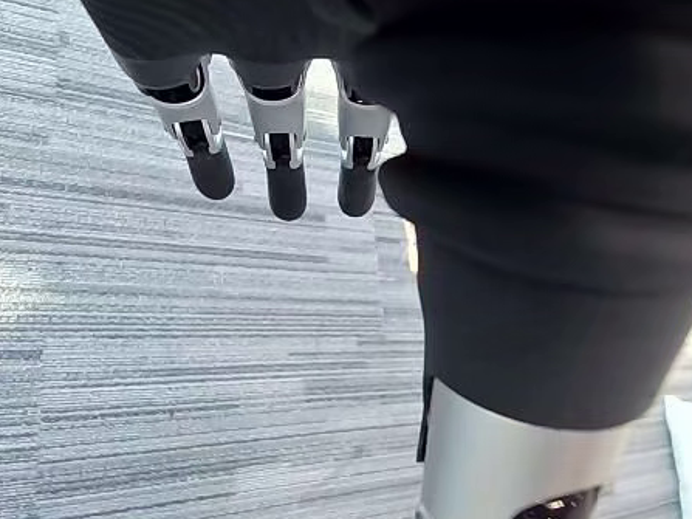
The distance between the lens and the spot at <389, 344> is 28 inches.
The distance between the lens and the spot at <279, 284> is 26 inches.
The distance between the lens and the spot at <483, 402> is 2 inches.
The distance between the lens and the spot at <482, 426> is 2 inches.
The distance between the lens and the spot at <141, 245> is 24 inches.
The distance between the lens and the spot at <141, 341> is 23 inches.
